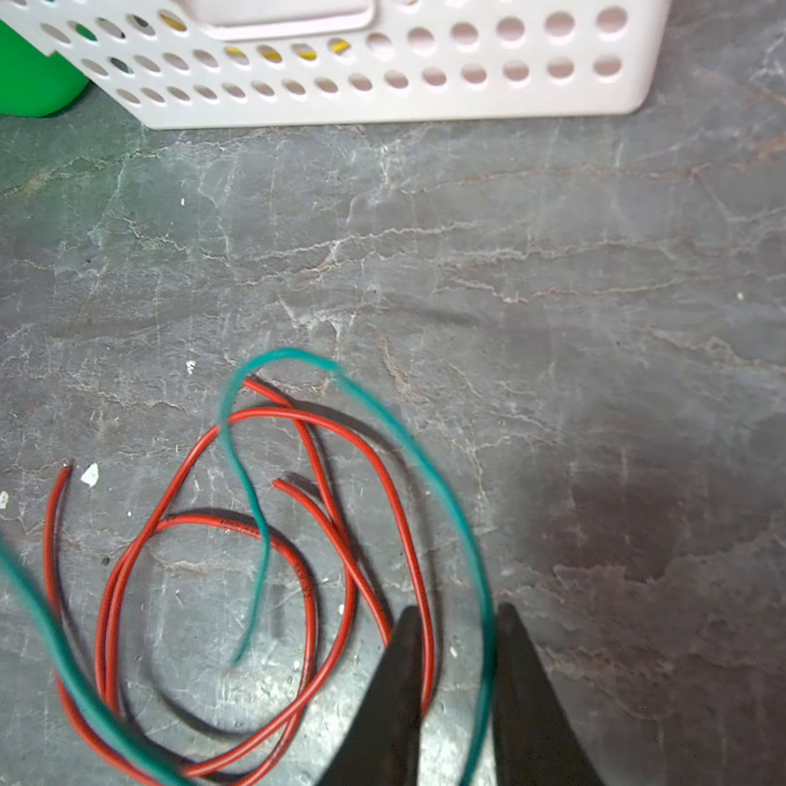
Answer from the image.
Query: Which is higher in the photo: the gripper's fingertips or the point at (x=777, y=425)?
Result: the point at (x=777, y=425)
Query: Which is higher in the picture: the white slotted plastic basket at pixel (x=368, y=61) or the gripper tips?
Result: the white slotted plastic basket at pixel (x=368, y=61)
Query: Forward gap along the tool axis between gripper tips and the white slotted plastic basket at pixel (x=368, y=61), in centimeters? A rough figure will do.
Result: 12
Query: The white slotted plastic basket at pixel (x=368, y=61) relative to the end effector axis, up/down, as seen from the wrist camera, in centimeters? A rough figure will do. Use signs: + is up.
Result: +11
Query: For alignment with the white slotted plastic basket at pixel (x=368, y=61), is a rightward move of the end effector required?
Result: no
